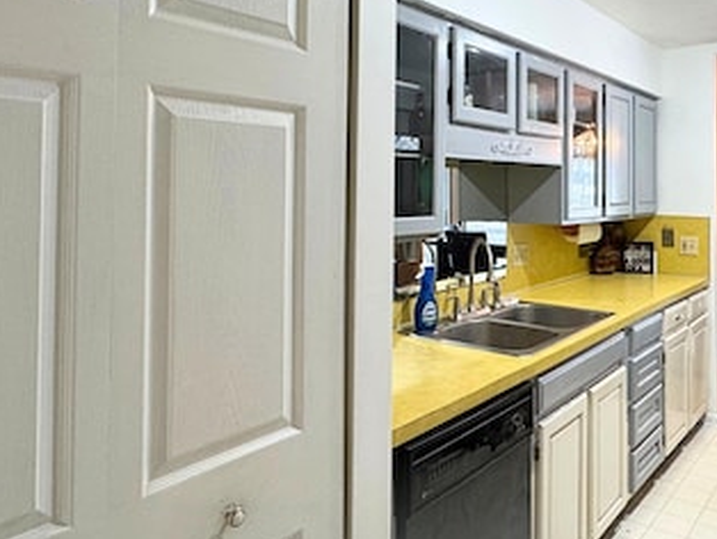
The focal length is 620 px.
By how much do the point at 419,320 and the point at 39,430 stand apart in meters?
1.58

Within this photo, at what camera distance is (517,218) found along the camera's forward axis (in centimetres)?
280

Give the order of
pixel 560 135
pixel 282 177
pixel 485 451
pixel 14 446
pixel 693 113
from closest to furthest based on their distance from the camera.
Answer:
pixel 14 446
pixel 282 177
pixel 485 451
pixel 560 135
pixel 693 113

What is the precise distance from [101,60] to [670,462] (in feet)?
10.8

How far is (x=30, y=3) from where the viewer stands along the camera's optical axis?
32.4 inches

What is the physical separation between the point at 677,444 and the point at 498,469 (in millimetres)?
1929

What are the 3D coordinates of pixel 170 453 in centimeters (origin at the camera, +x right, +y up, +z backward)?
(-27, -26, -104)

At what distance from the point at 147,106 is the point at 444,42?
4.05ft

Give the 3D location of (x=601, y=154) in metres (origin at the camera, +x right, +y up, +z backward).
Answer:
(1.24, 0.59, -2.96)

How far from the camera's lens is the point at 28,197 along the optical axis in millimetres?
866

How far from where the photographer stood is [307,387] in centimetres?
121

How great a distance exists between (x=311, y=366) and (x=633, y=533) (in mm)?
2072

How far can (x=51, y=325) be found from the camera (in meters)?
0.90

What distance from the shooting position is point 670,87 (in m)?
3.54

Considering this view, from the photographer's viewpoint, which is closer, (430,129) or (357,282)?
(357,282)

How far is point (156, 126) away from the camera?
964 millimetres

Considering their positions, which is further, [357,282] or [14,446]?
[357,282]

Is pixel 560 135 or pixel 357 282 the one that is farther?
pixel 560 135

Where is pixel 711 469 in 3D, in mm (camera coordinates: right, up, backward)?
(1803, -1009, -3069)

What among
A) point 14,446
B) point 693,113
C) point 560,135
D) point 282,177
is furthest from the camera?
point 693,113

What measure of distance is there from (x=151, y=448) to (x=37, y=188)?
41cm

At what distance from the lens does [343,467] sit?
4.25ft

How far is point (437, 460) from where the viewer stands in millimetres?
1536
